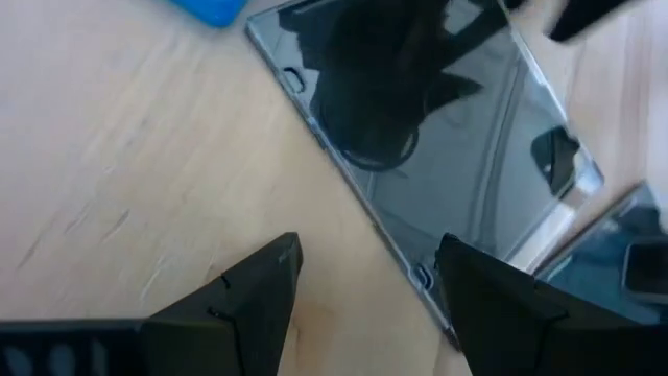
Operator: Tell me whether the hand should shift up or down, as the wrist camera sees it, to point at the blue case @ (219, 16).
Robot: I'd say up.
Operator: Tell me whether the blue case is left or right of the end effector.
Robot: Hmm, left.
Operator: Along the direction of approach, how far does the blue case lie ahead of the tips?
Robot: About 14 millimetres.
